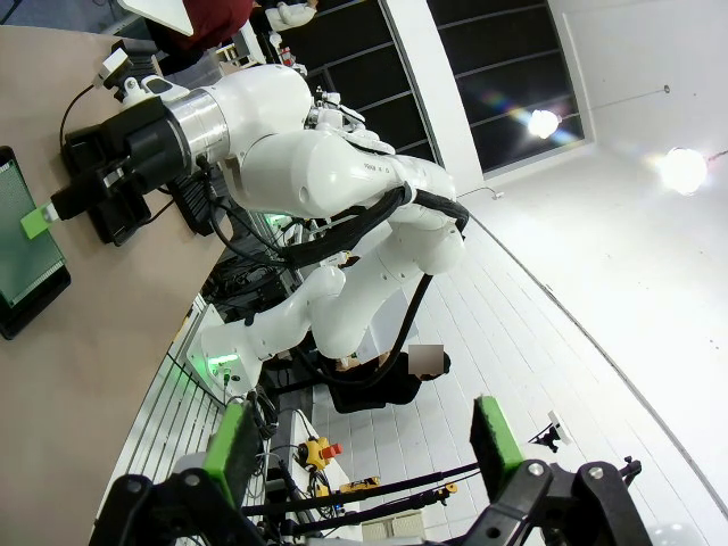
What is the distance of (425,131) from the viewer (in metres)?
4.736

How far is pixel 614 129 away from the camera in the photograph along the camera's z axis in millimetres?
3975

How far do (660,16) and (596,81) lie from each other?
1.442m

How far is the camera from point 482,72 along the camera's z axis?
437.5 centimetres

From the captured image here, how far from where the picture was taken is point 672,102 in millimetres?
2903

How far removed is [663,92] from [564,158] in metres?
1.691

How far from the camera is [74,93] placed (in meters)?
0.516

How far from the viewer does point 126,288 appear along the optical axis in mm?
562

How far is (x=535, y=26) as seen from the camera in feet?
13.444

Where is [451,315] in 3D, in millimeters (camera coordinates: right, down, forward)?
(692, 306, 3264)

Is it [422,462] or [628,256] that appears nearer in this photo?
[422,462]

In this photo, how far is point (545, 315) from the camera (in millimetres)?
2769

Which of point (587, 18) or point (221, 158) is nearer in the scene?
point (221, 158)

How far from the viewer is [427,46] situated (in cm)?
424.9

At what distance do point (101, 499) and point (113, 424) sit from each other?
0.104 meters

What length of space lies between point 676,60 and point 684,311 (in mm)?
2395

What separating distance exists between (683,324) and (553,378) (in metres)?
0.965

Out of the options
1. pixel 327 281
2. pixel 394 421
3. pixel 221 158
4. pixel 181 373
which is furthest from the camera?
pixel 394 421

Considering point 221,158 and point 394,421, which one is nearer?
point 221,158

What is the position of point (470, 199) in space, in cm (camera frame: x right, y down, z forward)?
(126.3, -94.2, 477.5)

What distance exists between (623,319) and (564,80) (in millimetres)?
3515

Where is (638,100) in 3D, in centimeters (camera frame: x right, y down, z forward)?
(290.6, -188.5, 338.5)

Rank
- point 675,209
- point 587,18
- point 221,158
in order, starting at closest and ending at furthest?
point 221,158 → point 675,209 → point 587,18
